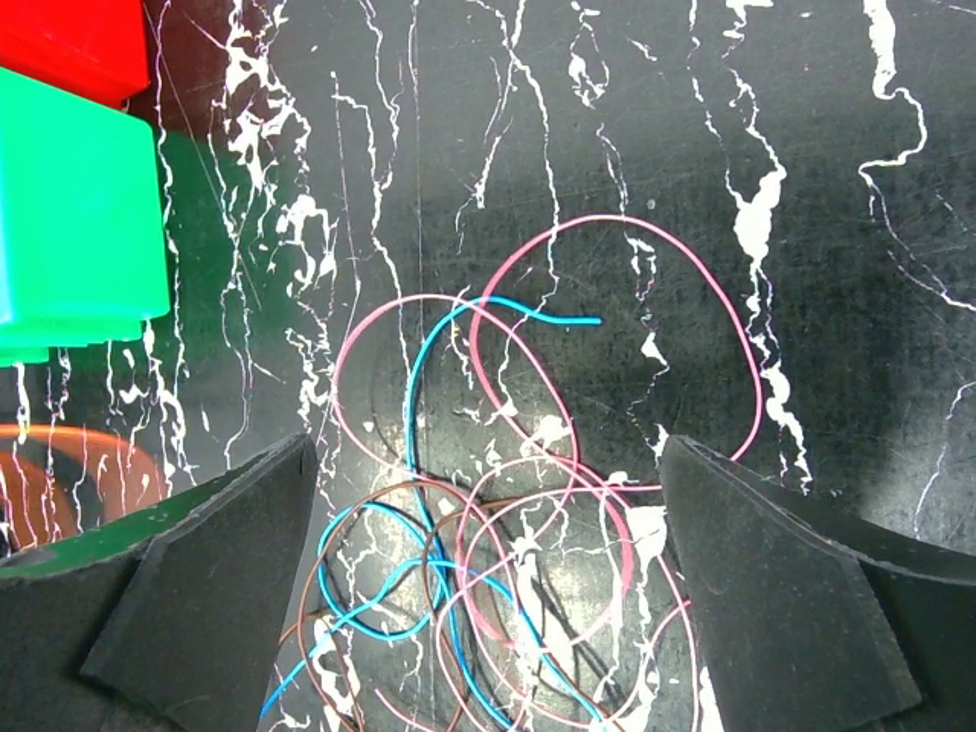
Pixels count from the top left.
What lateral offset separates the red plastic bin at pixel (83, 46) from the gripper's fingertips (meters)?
Best guess: 0.192 m to the left.
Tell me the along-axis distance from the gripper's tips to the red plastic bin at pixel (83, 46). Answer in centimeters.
I'd say 21.8 cm.
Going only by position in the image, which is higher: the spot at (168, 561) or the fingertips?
In the image, the fingertips appear higher than the spot at (168, 561).
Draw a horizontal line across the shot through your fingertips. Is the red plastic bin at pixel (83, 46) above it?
Yes.
